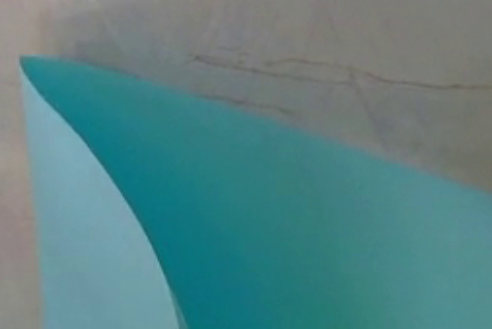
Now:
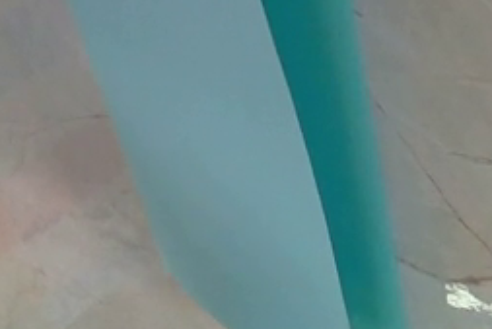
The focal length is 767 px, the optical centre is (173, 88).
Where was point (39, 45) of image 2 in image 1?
out of view
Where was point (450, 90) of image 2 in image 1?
out of view
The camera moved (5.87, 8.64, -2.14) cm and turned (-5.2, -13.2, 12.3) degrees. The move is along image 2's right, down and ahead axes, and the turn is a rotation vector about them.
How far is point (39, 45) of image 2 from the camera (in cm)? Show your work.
In image 1: out of view, so can't triangulate
Depth by eye ≈ 24.9 cm
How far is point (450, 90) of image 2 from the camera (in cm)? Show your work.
In image 1: out of view, so can't triangulate
Depth by eye ≈ 13.7 cm
